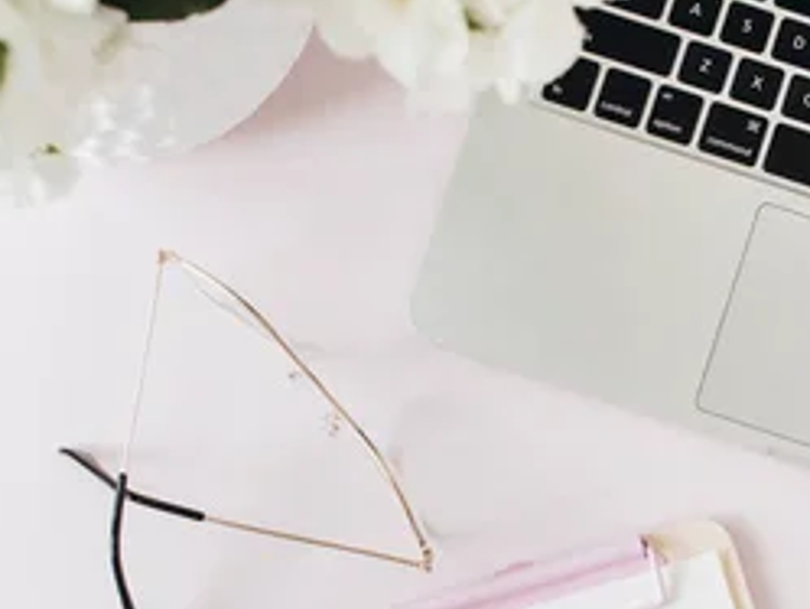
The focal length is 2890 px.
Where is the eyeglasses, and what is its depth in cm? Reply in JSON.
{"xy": [200, 512], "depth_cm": 100.4}
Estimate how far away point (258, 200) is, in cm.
102.3
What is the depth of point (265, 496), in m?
1.01
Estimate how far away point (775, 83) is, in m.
1.01
